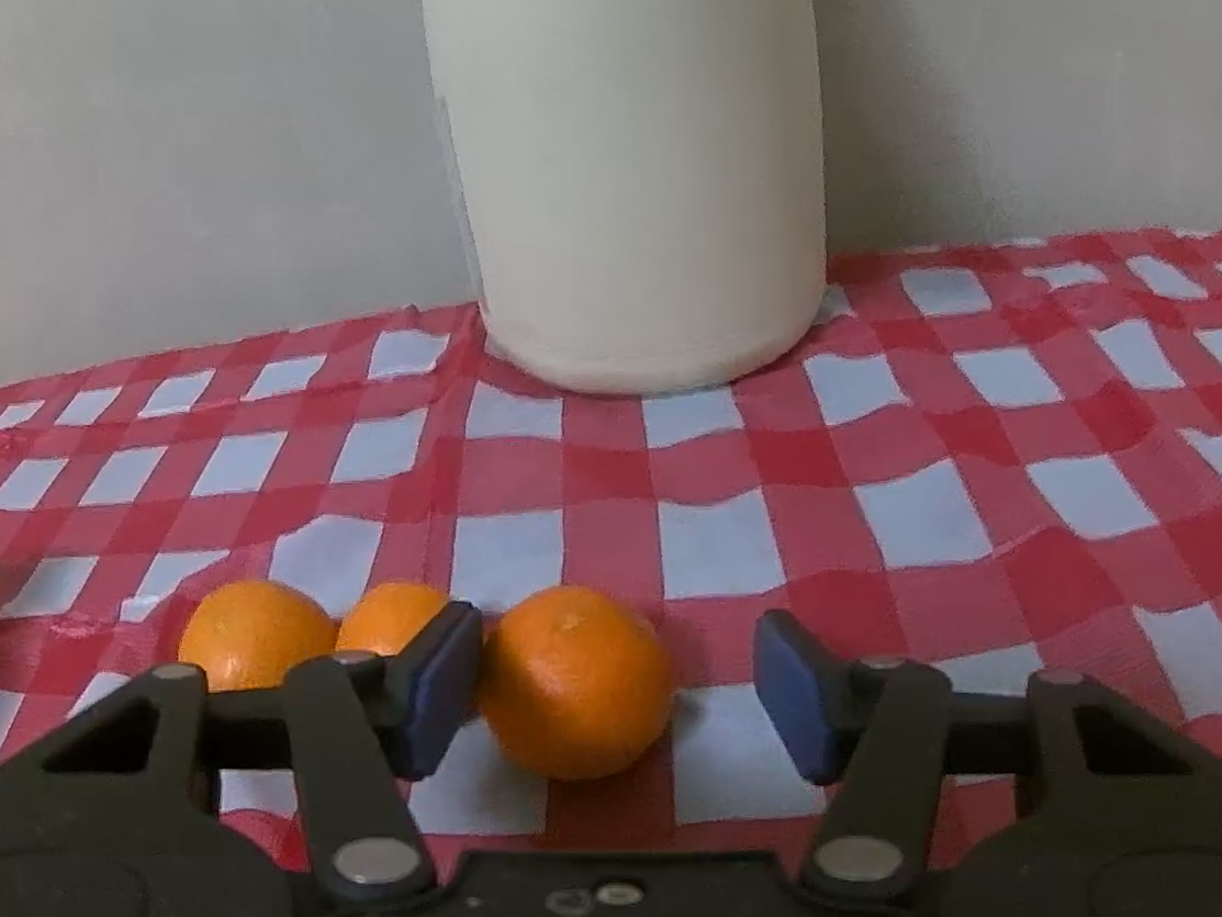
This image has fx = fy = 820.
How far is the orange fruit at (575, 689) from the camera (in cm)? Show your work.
Actual span ~ 3.7 cm
Edge pixels: (575, 586), (575, 779)
Apparent span = 779 - 586 = 193 px
Depth = focal length * actual span / apparent span = 820 * 3.7 / 193 = 15.7 cm
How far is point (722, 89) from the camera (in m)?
0.214
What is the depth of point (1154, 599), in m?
0.165
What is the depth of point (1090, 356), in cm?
25.3
